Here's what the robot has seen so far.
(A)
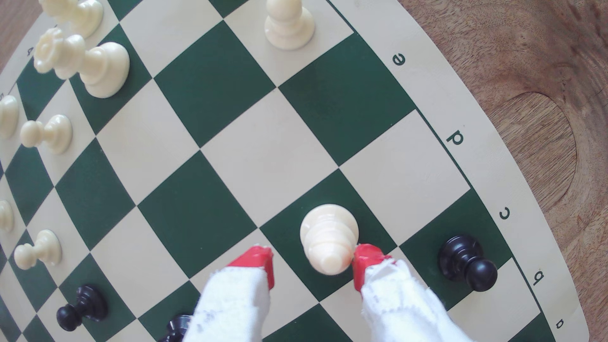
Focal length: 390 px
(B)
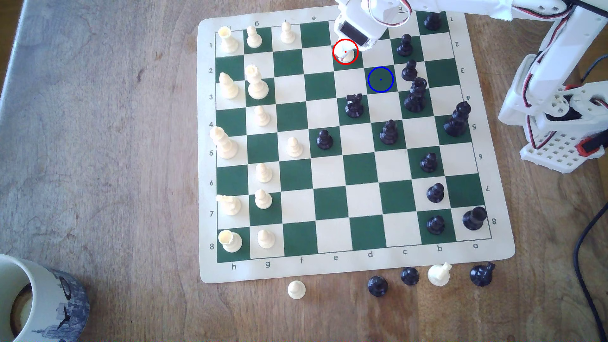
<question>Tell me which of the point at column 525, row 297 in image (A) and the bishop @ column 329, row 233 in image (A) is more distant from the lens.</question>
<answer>point at column 525, row 297 in image (A)</answer>
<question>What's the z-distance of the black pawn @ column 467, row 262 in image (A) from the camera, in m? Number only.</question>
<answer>0.122</answer>
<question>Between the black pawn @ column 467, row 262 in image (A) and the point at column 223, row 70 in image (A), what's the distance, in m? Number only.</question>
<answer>0.113</answer>
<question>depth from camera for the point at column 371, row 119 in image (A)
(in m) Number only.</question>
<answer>0.141</answer>
